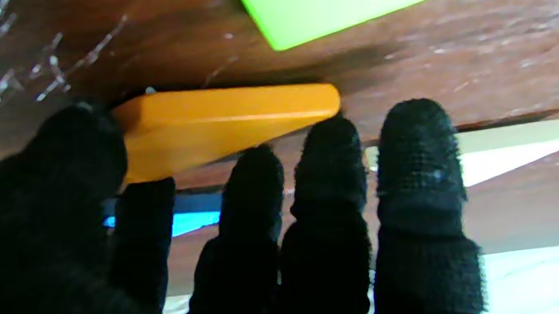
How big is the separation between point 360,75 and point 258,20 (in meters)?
0.052

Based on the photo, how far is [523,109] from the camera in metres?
0.176

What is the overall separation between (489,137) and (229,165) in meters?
0.090

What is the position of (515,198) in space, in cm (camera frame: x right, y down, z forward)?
(13.1, 2.4, 29.7)

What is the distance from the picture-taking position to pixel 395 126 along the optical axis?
116 mm

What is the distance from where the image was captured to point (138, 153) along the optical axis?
0.114 meters

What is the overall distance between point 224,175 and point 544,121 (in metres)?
0.111

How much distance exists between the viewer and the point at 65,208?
7.4cm

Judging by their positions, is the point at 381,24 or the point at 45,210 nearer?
the point at 45,210

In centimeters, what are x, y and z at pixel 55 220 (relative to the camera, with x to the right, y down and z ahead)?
(-3.7, 1.0, 7.1)

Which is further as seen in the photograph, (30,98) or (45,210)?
(30,98)

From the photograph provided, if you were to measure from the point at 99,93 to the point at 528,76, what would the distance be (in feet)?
0.408

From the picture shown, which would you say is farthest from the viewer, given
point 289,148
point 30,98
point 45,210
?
point 289,148

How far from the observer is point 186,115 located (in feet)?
0.357

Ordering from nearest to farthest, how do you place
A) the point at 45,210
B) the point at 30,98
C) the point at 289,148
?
the point at 45,210 → the point at 30,98 → the point at 289,148

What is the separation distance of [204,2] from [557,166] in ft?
0.711

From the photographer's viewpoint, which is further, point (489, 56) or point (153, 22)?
point (489, 56)

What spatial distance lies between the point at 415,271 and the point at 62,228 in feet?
0.260

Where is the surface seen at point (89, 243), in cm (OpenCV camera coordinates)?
(-3.2, 1.5, 7.4)

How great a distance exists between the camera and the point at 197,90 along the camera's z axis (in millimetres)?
112

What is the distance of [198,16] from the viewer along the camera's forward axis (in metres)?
0.096

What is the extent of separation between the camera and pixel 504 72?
14.9 cm

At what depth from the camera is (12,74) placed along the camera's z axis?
3.86 inches
